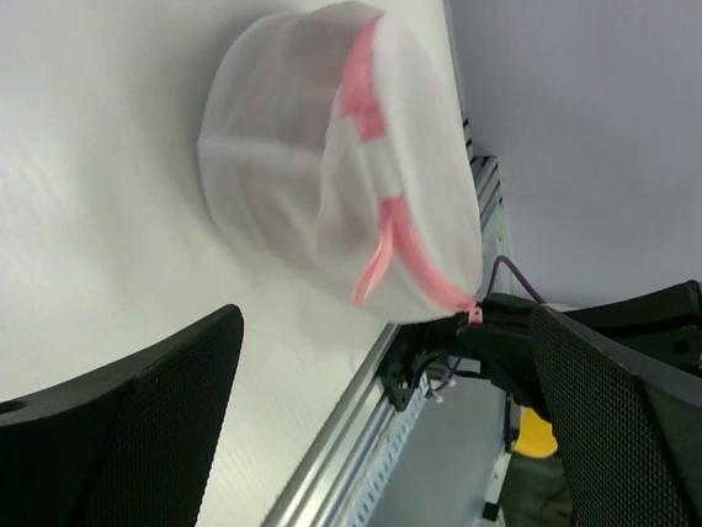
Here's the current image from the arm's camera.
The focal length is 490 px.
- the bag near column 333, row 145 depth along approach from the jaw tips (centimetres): 8.5
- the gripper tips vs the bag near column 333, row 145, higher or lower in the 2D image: lower
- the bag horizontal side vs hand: left
